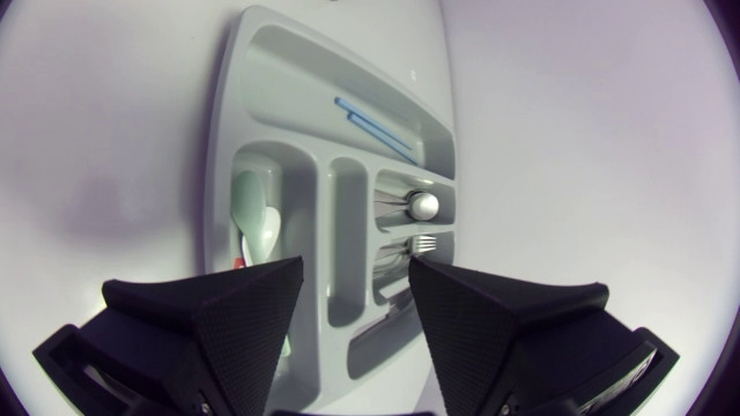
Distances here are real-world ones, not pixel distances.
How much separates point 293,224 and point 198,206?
0.212 ft

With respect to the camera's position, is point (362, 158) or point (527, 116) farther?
point (527, 116)

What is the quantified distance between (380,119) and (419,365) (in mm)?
461

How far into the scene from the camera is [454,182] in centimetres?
38.0

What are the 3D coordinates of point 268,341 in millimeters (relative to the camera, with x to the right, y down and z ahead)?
(-34, 55, 83)

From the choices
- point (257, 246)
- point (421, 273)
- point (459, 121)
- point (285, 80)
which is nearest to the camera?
point (421, 273)

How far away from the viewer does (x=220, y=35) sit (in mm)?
138

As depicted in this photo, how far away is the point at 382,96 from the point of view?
0.260 metres

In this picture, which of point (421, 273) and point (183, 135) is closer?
point (421, 273)

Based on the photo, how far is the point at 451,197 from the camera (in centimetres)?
38.5

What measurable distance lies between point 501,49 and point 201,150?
2.504ft

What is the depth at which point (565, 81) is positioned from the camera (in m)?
0.468

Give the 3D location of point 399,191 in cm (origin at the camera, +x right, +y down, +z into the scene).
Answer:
(5.2, -0.5, 34.1)

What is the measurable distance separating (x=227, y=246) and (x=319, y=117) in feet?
0.472

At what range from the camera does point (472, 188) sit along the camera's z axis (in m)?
0.602

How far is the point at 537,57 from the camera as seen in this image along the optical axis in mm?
516

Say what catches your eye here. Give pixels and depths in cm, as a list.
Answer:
- thin blue stick (376, 125): 29.6 cm

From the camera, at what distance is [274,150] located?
0.154 metres
